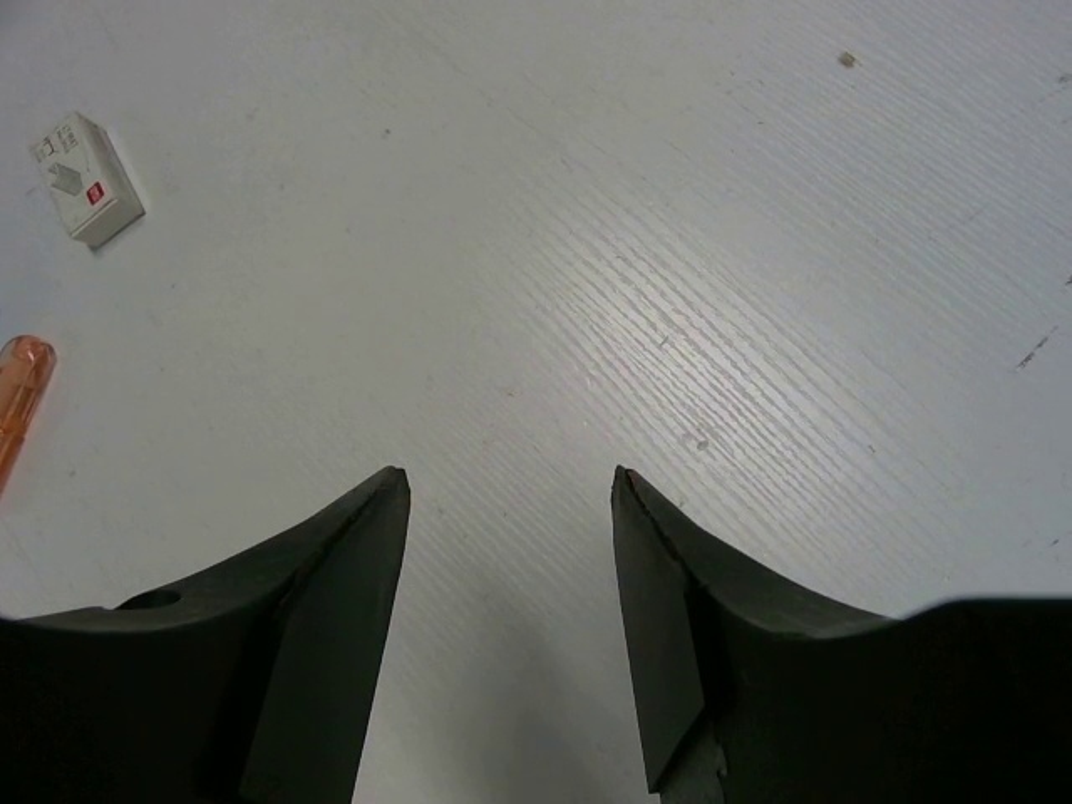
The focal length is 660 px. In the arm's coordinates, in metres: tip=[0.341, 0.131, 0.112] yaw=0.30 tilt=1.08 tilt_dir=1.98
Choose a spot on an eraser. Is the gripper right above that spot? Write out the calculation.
Eraser: at (87, 178)
Going straight down, the gripper lands at: (570, 504)
Offset right in the image: about -0.218 m
Offset up in the image: about 0.145 m
Image right, in the arm's axes = (cos(yaw), sin(yaw)) = (cos(0.30), sin(0.30)) = (0.955, 0.296)
Image up, in the arm's axes = (-sin(yaw), cos(yaw)) = (-0.296, 0.955)
Move = offset right * image right + offset up * image up = -0.218 * (0.955, 0.296) + 0.145 * (-0.296, 0.955) = (-0.251, 0.074) m
Target = tip + move = (0.341, 0.131) + (-0.251, 0.074) = (0.090, 0.205) m
Length of the move = sqrt((-0.251)^2 + 0.074^2) = 0.262 m
Lined up (within 0.02 m)? 0.262 >= 0.02, so no
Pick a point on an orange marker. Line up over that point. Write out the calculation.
Orange marker: at (20, 392)
Going straight down, the gripper lands at: (570, 504)
Offset right in the image: about -0.251 m
Offset up in the image: about 0.049 m
Image right, in the arm's axes = (cos(yaw), sin(yaw)) = (cos(0.30), sin(0.30)) = (0.955, 0.296)
Image up, in the arm's axes = (-sin(yaw), cos(yaw)) = (-0.296, 0.955)
Move = offset right * image right + offset up * image up = -0.251 * (0.955, 0.296) + 0.049 * (-0.296, 0.955) = (-0.254, -0.028) m
Target = tip + move = (0.341, 0.131) + (-0.254, -0.028) = (0.087, 0.103) m
Length of the move = sqrt((-0.254)^2 + (-0.028)^2) = 0.256 m
Lined up to begin with (within 0.02 m)? 0.256 >= 0.02, so no
